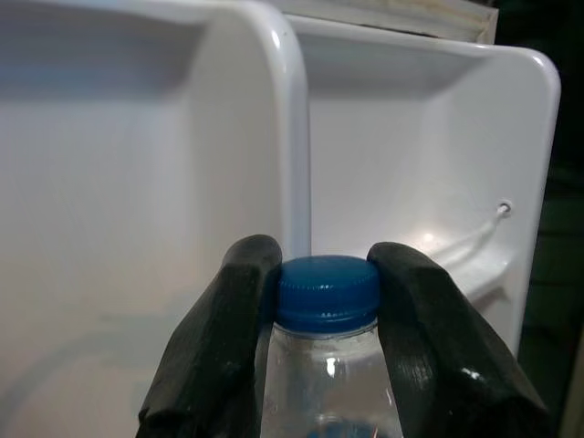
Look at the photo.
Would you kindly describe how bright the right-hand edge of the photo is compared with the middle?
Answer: The right-hand edge is much darker than the middle of the photo.
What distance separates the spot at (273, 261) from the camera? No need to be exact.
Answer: 91 mm
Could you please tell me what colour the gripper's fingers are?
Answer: The gripper's fingers are black.
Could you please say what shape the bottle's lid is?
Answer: The bottle's lid is a short, round cylinder with a flat top.
